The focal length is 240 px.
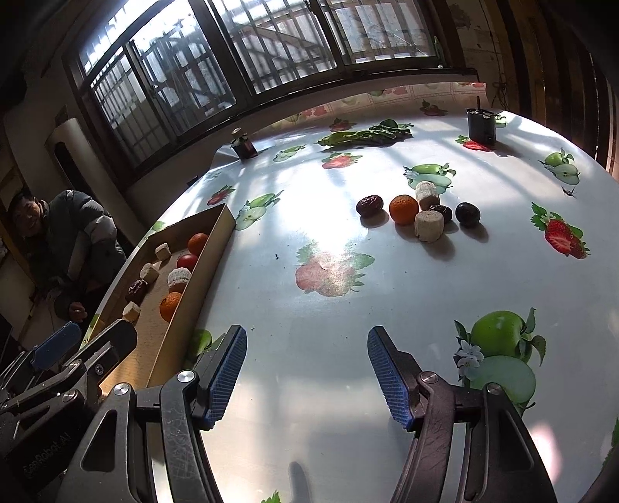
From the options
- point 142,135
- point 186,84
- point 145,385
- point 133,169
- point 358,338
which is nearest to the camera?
point 358,338

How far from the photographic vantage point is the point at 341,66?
0.96m

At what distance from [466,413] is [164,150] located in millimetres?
2043

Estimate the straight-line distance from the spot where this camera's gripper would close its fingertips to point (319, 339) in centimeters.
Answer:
4.9

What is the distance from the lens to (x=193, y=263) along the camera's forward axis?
0.28 m

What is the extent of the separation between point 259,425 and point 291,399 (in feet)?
0.10

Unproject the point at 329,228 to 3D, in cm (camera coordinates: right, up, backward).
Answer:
(2.6, 4.3, -26.3)

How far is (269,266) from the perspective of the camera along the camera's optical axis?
254mm

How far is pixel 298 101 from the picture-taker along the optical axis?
105.9 centimetres

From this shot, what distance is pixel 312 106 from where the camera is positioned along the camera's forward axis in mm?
1070

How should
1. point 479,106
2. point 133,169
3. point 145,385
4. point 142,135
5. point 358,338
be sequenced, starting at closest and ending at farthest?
point 358,338, point 145,385, point 479,106, point 142,135, point 133,169

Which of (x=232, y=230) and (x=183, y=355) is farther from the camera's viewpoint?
(x=232, y=230)

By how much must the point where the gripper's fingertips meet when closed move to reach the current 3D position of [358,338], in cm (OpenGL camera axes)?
(3.7, -1.5, -3.4)

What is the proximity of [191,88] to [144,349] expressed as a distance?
1.68 m

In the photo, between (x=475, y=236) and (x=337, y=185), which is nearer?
(x=475, y=236)

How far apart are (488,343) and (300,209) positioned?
0.27 metres

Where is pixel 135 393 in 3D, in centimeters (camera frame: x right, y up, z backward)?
(-6.4, -4.7, -6.2)

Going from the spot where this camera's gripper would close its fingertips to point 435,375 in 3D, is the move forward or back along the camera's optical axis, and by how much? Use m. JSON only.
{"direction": "back", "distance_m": 0.058}

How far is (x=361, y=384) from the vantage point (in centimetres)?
13.9

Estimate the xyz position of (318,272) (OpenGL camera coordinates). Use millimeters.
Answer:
(11, -5, -223)

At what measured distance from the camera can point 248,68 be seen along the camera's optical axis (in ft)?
3.41

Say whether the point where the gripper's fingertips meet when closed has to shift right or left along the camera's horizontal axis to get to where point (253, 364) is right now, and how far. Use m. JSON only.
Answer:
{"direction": "left", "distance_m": 0.043}

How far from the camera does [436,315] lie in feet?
0.50

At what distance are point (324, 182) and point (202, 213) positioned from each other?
199 millimetres

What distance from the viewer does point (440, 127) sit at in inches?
15.53

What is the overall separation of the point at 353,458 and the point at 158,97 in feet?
6.62

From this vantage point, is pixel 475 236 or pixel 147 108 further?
pixel 147 108
